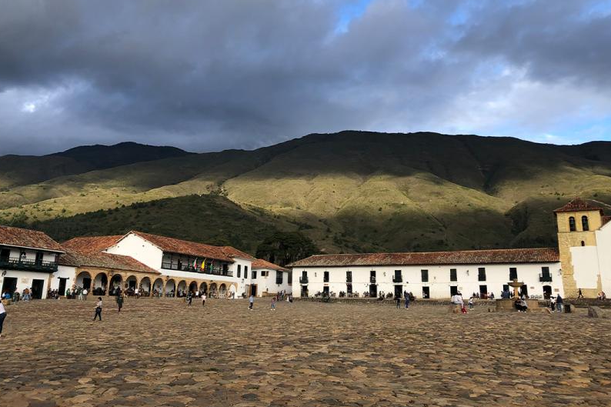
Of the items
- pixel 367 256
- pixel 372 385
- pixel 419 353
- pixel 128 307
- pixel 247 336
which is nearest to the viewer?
pixel 372 385

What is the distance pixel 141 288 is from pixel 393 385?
48.0 m

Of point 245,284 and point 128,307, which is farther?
point 245,284

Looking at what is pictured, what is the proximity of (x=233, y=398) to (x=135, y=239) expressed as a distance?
168 ft

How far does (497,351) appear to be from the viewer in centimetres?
1138

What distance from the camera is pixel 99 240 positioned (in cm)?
5822

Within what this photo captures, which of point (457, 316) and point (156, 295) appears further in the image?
point (156, 295)

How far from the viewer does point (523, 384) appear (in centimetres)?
773

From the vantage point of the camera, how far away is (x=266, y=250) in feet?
258

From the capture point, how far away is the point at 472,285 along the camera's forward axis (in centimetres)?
5234

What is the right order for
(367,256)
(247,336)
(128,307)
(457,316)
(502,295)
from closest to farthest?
(247,336) → (457,316) → (128,307) → (502,295) → (367,256)

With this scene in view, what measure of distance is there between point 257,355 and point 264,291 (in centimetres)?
5704

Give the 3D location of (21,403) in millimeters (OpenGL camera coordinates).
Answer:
(-3608, -2539, -6001)

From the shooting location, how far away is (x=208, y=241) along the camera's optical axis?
7514 centimetres

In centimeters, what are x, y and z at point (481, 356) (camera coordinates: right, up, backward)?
(388, -339, -1061)

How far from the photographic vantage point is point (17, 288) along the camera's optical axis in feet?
129

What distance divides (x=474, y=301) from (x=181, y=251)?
3173 centimetres

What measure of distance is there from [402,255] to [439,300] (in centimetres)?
973

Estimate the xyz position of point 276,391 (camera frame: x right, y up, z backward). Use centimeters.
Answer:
(-43, -277, -700)

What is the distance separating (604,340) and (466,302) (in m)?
29.7

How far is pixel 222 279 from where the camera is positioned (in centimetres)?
6132

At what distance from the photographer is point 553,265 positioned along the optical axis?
4919 centimetres

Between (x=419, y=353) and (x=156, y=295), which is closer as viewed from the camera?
(x=419, y=353)
